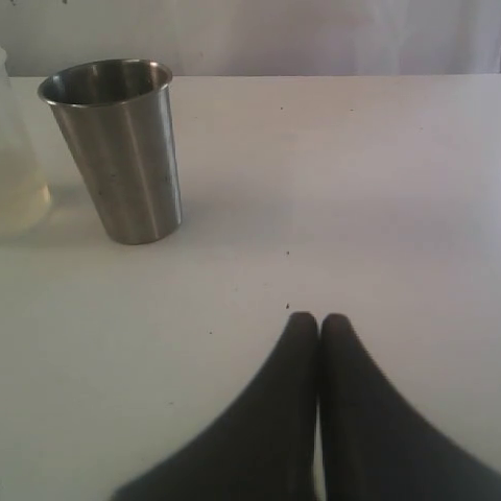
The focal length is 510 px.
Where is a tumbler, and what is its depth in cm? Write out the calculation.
Position in the image: (116, 151)
Opposite edges: (93, 61), (176, 229)
Size in pixels = √((176 − 93)² + (229 − 61)²) = 187 px
Actual size ≈ 14.0 cm
Distance = focal length × actual size / size in pixels = 510 × 14.0 / 187 = 38.2 cm
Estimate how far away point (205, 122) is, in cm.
60.8
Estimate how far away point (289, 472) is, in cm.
6.0
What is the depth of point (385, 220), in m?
0.430
